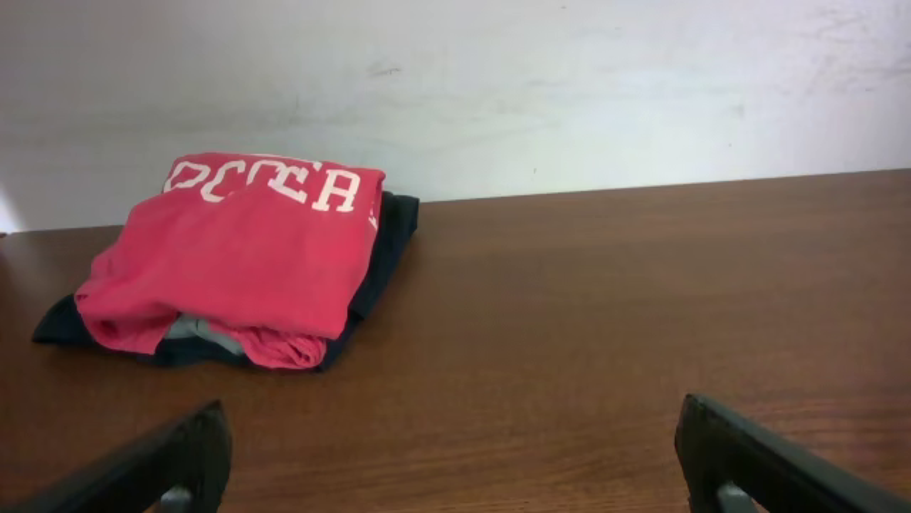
The forward offset of the red fabric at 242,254 from the gripper's fingertips along the gripper's pointing direction is 238 millimeters.
The forward offset of the dark garment at 61,329 from the gripper's fingertips along the gripper's pointing direction is 249 millimeters.
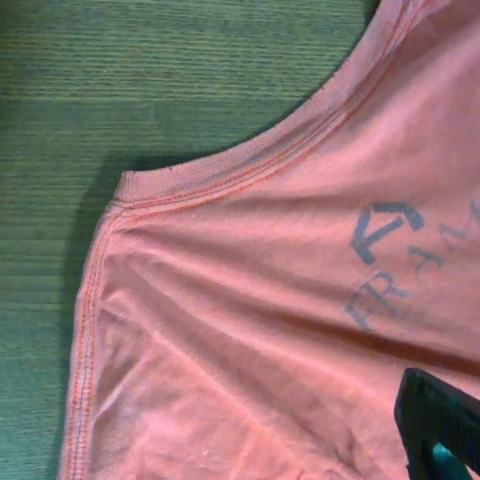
The forward offset of the T-shirt at 383,242 from the gripper's fingertips along the gripper's pointing direction is 139 millimeters.
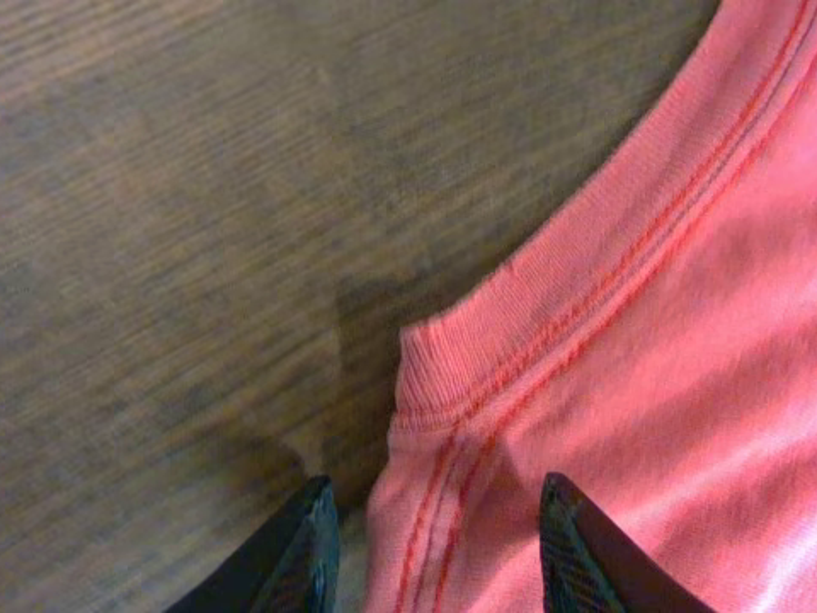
The forward offset of the T-shirt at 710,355 from the gripper's fingertips along the gripper's pointing direction is 24 millimeters.
